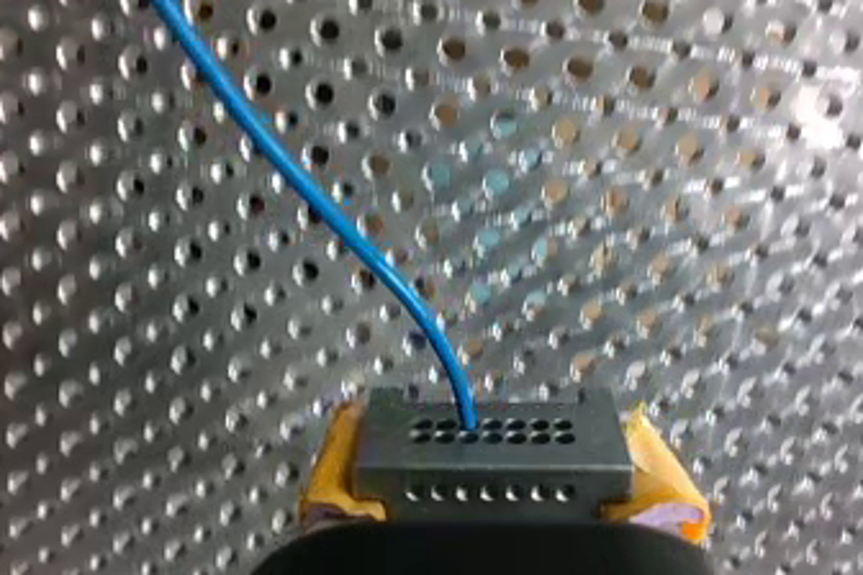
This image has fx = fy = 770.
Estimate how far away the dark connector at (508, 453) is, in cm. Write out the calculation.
Physical size ≈ 4.1 cm
Edges: (353, 450), (631, 457)
Size in the image = √((631 - 353)² + (457 - 450)²) = 278 px
Depth = focal length × physical size / size in the image = 770 × 4.1 / 278 = 11.4 cm
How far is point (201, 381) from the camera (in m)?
0.280
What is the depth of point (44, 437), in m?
0.287
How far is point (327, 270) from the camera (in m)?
0.266
